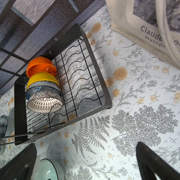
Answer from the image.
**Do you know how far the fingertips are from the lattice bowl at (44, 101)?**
~33.8 cm.

